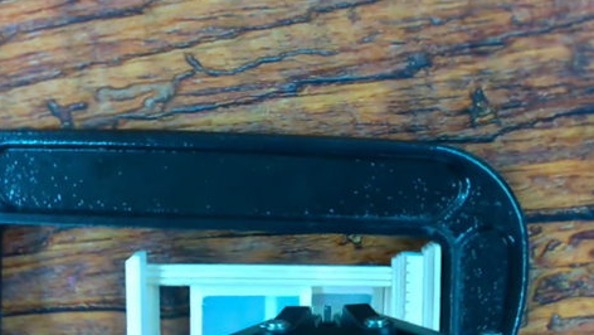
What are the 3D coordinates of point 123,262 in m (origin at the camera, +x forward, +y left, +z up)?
(0.289, 0.086, -0.047)

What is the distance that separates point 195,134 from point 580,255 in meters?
0.197

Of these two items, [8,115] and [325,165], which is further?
[8,115]

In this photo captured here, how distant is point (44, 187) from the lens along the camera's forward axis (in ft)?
0.906

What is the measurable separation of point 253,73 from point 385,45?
2.56 inches

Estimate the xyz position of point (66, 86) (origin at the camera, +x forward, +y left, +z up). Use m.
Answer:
(0.284, 0.111, 0.039)

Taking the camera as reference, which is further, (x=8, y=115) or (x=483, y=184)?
(x=8, y=115)

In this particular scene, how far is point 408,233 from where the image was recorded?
0.261 metres

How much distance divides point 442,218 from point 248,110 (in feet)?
0.349

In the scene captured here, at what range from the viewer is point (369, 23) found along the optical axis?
270 millimetres

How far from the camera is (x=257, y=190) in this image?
268 millimetres

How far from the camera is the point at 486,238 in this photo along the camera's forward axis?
0.857ft

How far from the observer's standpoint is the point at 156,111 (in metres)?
0.281

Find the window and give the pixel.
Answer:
(288, 277)

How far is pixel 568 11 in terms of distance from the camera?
10.36 inches

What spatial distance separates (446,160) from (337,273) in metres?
0.073

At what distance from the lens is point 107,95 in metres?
0.282
